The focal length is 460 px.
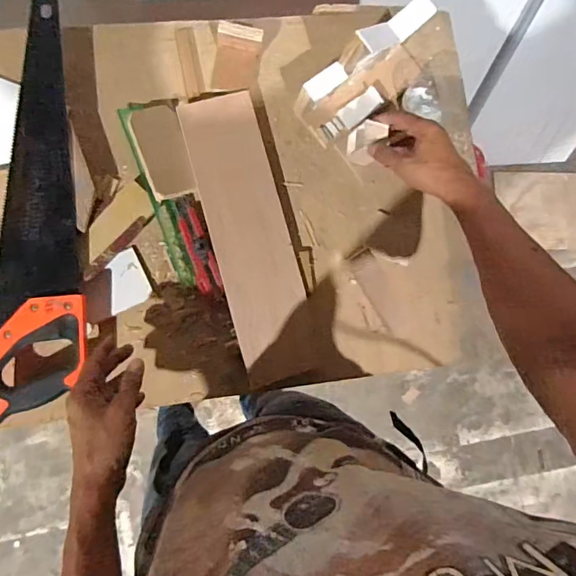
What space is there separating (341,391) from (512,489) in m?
0.570

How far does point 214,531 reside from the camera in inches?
13.82

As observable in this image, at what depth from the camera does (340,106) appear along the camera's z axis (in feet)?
2.118

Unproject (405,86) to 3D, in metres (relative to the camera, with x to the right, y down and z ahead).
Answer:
(0.171, -0.303, 0.669)

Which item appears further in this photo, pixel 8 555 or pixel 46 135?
pixel 8 555

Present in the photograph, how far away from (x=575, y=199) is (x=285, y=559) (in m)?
1.660

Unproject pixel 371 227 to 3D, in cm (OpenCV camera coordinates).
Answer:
(11.3, -9.0, 65.1)

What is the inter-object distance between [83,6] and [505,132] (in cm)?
134.8

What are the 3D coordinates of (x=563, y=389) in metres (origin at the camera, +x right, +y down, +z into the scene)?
(0.210, 0.075, 0.383)

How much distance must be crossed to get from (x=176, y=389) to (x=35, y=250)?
0.247 meters

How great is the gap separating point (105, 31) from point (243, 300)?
1.358ft

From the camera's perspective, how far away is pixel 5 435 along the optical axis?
1.233 meters

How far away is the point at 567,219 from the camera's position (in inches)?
61.89

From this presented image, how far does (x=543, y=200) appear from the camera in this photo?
1553mm

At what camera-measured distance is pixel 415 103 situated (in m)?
0.672

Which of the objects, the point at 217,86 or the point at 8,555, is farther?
the point at 8,555

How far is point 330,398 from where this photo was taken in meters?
1.438

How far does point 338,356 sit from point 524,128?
1.302 meters

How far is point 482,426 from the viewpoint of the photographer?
1511 millimetres

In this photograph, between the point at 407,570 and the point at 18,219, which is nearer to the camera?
the point at 407,570

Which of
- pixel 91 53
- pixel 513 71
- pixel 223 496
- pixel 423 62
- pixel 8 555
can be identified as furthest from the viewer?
pixel 513 71

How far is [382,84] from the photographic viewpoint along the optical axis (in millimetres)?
663

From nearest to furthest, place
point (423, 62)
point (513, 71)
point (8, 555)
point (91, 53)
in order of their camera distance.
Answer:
point (91, 53), point (423, 62), point (8, 555), point (513, 71)
